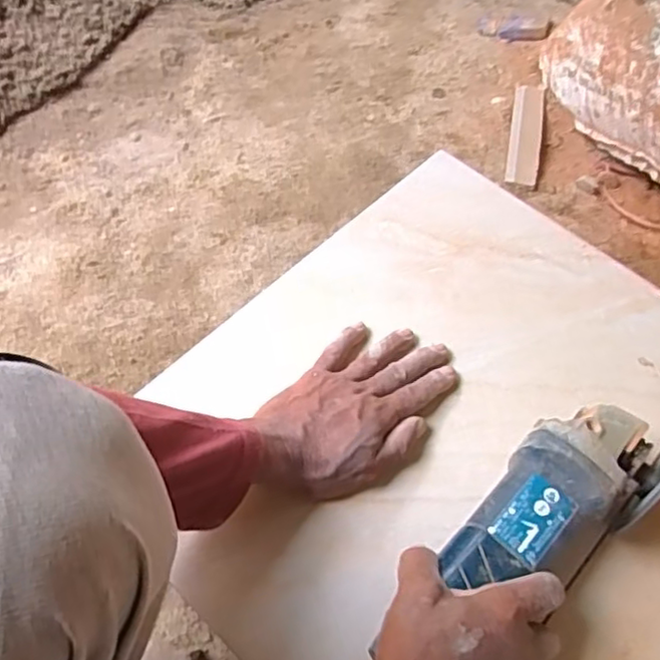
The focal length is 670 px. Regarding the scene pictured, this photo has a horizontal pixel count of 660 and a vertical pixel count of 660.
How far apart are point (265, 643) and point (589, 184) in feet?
2.235

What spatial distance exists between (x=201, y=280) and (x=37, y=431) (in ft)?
1.734

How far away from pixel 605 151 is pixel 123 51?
67.7cm

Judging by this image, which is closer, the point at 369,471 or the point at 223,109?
the point at 369,471

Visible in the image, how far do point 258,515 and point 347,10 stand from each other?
86.6cm

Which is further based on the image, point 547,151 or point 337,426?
point 547,151

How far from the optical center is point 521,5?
109.0cm

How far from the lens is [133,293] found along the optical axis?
0.702 meters

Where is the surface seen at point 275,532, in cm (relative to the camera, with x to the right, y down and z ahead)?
(-4.1, 15.1, 50.0)

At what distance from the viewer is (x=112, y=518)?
7.71 inches

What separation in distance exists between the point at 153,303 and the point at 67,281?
0.315ft

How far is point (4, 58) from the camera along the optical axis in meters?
0.857

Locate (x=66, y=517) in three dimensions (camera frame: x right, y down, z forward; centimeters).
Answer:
(-7.2, 5.1, 18.2)

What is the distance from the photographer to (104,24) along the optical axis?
951mm

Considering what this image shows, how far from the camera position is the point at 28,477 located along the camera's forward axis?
0.593 feet

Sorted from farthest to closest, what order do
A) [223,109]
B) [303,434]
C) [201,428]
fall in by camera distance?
[223,109], [303,434], [201,428]

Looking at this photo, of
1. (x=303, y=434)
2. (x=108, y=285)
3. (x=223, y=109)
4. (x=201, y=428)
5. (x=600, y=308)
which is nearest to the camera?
(x=201, y=428)

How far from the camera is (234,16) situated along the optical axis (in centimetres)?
101.7

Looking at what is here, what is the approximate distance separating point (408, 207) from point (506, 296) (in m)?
0.137

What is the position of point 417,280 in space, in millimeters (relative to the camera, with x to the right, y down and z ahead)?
(84, -47, 638)

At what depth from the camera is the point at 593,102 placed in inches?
34.40

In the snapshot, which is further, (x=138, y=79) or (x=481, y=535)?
(x=138, y=79)

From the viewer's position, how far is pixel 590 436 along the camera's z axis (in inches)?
18.59
